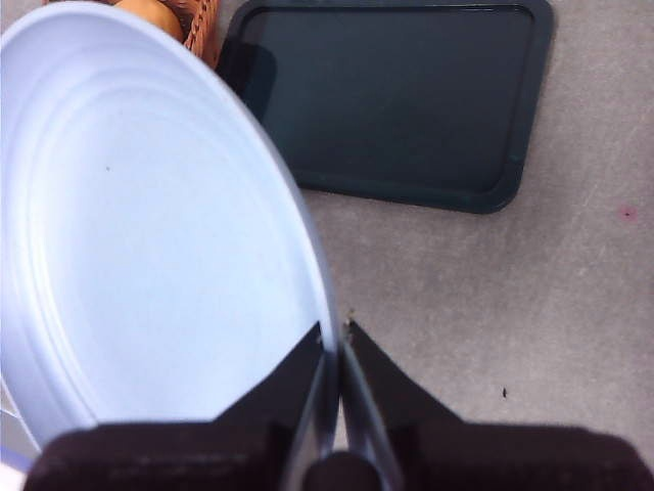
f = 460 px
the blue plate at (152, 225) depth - 17 cm
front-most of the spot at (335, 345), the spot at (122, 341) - the spot at (335, 345)
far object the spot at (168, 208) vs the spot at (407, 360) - the spot at (407, 360)
